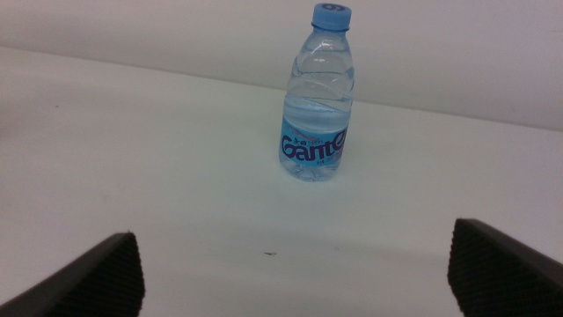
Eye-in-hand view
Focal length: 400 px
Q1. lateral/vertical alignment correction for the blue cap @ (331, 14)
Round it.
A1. right 1 inch; up 3 inches

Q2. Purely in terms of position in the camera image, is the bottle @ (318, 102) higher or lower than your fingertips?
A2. higher

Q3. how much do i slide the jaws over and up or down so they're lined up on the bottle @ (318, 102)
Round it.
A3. right 1 inch; up 0 inches

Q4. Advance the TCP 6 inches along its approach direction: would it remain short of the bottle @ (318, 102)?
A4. yes

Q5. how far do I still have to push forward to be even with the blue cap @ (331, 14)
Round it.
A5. 9 inches

